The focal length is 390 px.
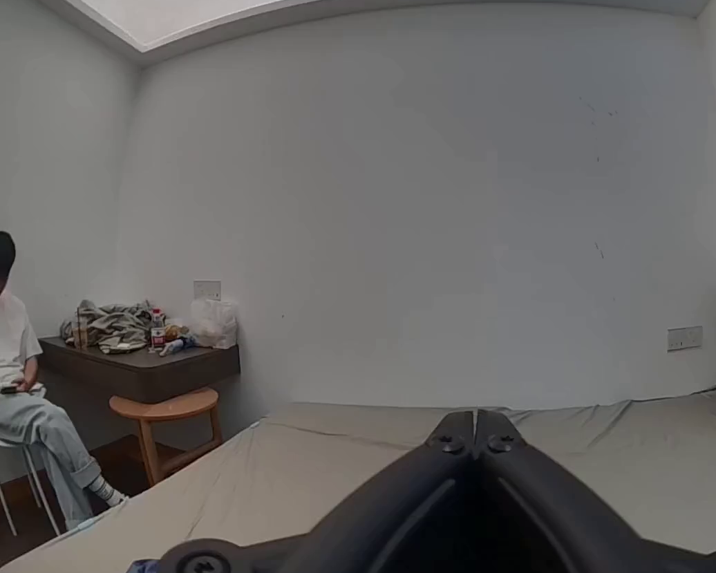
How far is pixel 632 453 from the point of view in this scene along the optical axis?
894 millimetres

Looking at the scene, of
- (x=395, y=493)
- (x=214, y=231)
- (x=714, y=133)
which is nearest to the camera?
(x=395, y=493)

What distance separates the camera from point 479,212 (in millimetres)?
1509

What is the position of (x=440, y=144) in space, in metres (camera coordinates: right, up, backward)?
(0.330, 0.602, -1.559)

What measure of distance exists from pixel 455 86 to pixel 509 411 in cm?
141.4

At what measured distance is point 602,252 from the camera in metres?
1.350

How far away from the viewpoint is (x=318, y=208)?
5.698 ft

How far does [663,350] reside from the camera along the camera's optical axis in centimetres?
126.4

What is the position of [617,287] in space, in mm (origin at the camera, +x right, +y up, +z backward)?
(1027, -22, -1331)

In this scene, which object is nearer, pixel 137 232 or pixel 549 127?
pixel 549 127

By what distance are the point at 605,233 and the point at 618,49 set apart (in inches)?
36.14

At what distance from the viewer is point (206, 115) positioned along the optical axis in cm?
197.5

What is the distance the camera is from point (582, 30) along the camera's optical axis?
4.409 feet

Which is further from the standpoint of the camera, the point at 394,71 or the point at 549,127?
the point at 394,71

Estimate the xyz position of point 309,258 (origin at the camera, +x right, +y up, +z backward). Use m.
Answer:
(-0.215, 0.119, -1.751)

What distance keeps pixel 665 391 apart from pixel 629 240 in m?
0.689

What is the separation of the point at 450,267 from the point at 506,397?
586mm

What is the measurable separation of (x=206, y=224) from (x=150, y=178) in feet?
1.872

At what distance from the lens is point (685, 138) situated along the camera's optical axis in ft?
3.945

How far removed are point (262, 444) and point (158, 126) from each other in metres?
1.876

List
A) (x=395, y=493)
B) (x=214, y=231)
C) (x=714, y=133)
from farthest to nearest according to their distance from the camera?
(x=214, y=231) → (x=714, y=133) → (x=395, y=493)

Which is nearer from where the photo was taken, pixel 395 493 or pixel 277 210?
pixel 395 493

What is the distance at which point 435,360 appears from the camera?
1.579 m
